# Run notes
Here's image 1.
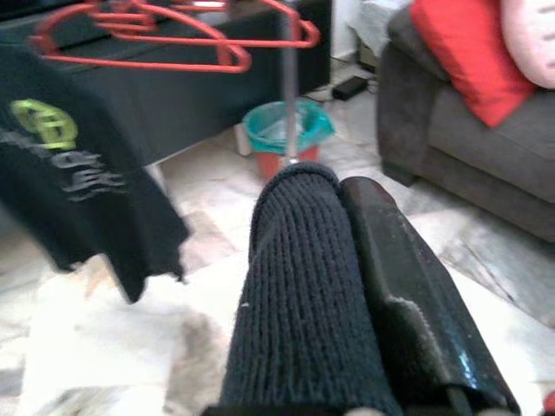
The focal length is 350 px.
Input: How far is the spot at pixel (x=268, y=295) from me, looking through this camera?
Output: 6.0 cm
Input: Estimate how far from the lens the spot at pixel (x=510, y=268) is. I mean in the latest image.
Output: 94.1 cm
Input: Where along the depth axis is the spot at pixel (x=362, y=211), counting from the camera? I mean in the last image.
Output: 7.6 cm
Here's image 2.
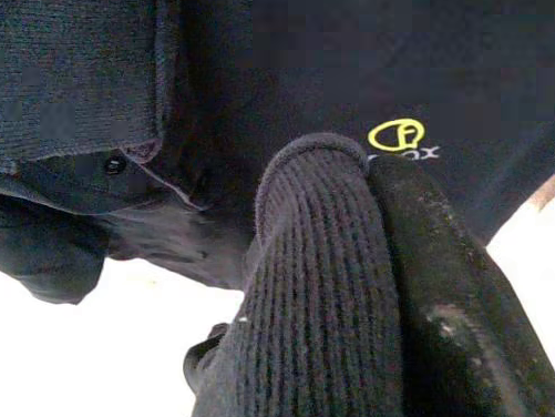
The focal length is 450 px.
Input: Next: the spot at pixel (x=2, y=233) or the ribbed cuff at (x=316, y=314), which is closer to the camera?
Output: the ribbed cuff at (x=316, y=314)
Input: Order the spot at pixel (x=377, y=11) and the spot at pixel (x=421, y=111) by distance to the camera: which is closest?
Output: the spot at pixel (x=377, y=11)
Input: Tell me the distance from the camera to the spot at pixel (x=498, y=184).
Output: 27.5 cm
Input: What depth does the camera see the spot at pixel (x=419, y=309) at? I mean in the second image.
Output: 5.9 cm
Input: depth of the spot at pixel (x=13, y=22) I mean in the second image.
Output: 10.0 cm
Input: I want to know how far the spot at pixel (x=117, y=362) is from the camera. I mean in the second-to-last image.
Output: 83.9 cm
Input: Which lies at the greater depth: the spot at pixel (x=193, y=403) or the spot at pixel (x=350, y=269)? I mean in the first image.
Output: the spot at pixel (x=193, y=403)
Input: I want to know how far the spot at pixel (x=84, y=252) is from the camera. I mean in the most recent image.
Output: 31.1 cm
